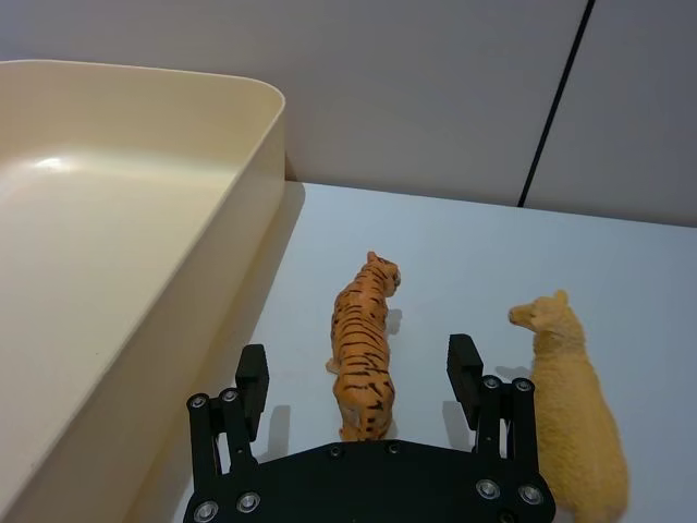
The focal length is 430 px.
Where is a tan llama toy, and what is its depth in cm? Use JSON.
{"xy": [572, 414], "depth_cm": 15.3}
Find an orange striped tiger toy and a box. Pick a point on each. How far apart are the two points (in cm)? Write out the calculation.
Orange striped tiger toy: at (364, 349), depth ~ 17.8 cm
Box: at (257, 165), depth ~ 23.7 cm
Gap across the image ~ 10.6 cm
Depth gap = 23.7 - 17.8 = 5.9 cm
Total distance = sqrt(gap across the image**2 + depth gap**2) = sqrt(10.6**2 + 5.9**2) = 12.1 cm
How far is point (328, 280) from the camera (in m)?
0.28
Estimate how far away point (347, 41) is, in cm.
28.5
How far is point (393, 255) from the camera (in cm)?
29.6
